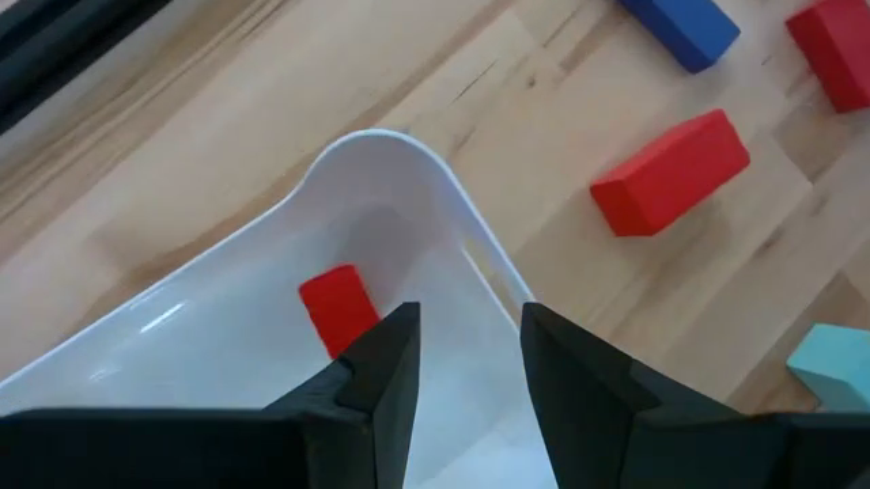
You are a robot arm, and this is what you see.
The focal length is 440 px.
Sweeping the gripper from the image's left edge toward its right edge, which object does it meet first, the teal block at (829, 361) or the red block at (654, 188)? the red block
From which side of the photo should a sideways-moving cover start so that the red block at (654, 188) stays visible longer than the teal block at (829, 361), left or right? right
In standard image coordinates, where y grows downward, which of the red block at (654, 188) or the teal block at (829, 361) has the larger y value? the teal block
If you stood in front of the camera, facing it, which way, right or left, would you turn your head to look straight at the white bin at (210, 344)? right
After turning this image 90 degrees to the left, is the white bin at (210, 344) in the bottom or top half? bottom
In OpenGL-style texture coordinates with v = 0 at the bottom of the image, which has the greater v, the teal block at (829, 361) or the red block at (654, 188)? the red block
